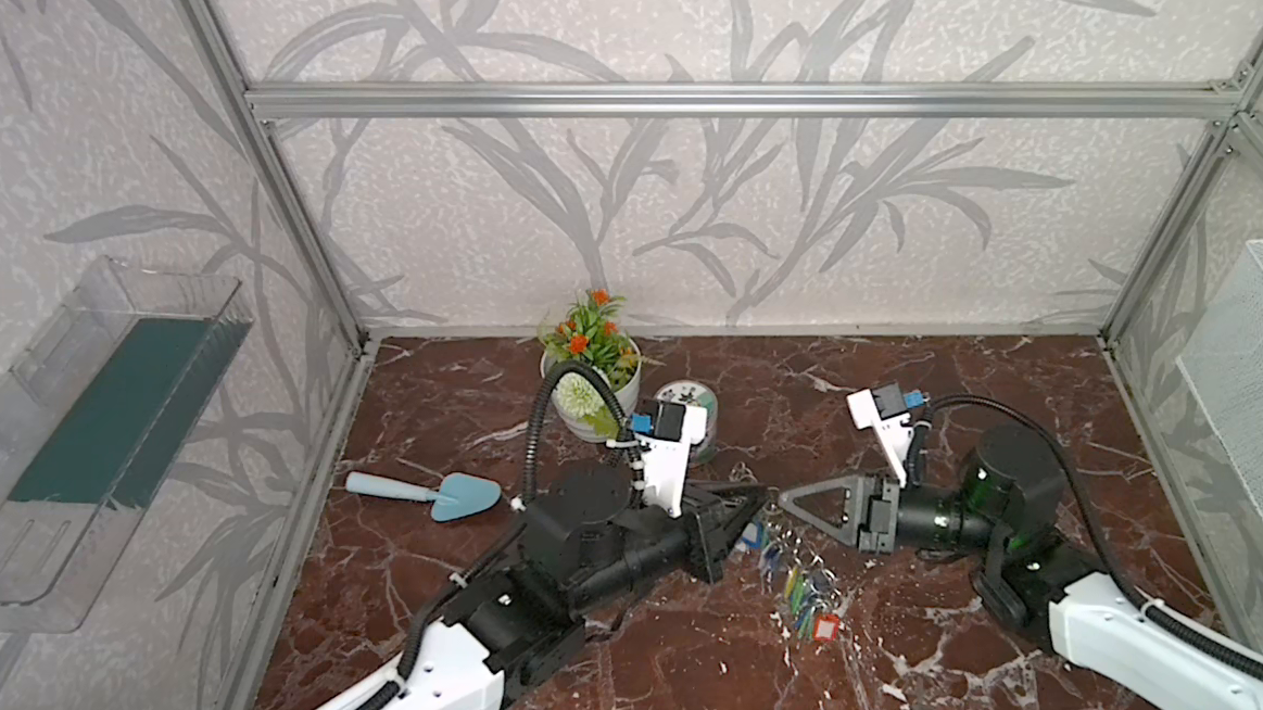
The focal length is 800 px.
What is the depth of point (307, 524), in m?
1.047
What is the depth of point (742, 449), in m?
1.101
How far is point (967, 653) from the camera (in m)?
0.914
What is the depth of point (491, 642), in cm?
53.9
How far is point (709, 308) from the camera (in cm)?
125.3
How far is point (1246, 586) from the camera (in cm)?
99.9
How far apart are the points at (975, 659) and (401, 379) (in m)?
0.872
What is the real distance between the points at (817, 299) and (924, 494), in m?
0.614
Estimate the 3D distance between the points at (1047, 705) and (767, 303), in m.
0.674
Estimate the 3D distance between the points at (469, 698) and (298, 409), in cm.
76.1
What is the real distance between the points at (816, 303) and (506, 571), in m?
0.781
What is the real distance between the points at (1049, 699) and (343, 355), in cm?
111.0
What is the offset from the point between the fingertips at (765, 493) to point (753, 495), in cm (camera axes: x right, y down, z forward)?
-1.2, 0.0, -1.3
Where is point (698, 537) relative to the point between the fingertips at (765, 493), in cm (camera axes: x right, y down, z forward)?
-5.9, 2.5, -8.6
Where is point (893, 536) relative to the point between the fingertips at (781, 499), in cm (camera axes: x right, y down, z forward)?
8.6, 2.3, -6.3
